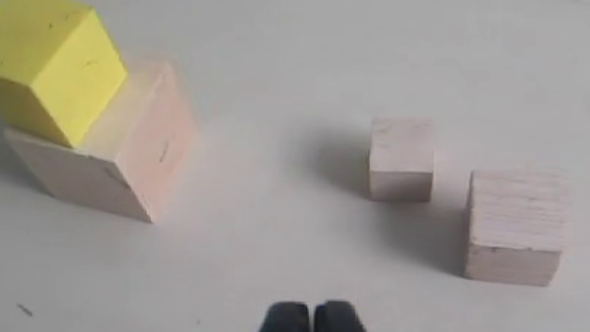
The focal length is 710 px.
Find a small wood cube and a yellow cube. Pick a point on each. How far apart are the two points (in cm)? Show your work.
Small wood cube: at (402, 141), depth ≈ 45.3 cm
Yellow cube: at (41, 63), depth ≈ 38.7 cm
Gap across the image ≈ 20.8 cm
Depth gap = 45.3 - 38.7 = 6.6 cm
Distance = √(gap across the image² + depth gap²) = √(20.8² + 6.6²) = 21.8 cm
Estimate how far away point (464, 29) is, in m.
0.546
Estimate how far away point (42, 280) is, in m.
0.476
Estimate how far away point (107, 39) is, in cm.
42.8
